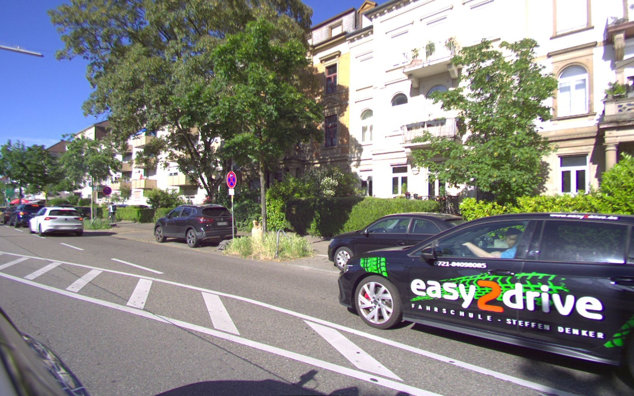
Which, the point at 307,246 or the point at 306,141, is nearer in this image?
the point at 307,246

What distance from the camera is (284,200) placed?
16.7 meters

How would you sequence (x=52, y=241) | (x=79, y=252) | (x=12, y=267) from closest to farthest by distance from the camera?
(x=12, y=267)
(x=79, y=252)
(x=52, y=241)

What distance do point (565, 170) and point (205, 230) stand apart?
1605 centimetres

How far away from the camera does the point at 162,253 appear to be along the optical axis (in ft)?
36.8

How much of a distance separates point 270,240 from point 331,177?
34.8ft

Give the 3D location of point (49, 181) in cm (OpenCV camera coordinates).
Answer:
(-2631, -155, 3299)

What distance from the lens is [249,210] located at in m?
17.8

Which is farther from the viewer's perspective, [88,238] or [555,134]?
[88,238]

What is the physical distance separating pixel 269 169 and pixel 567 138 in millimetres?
16080

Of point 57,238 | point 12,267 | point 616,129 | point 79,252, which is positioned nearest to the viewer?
point 12,267

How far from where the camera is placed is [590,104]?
14414 mm

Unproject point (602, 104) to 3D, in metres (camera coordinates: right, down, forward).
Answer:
(12.52, -3.88, 14.21)

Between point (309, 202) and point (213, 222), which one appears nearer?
point (213, 222)

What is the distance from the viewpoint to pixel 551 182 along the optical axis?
15.3m

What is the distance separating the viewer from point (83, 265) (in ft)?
26.3

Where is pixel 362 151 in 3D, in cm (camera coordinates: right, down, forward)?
(340, -299, 2222)

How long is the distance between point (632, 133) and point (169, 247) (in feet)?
59.6

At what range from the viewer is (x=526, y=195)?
11427 mm

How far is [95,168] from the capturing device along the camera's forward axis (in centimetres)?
2344

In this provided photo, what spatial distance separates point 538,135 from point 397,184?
31.3 feet

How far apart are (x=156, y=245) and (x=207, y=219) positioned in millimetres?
3424

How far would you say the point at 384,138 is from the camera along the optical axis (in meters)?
19.4
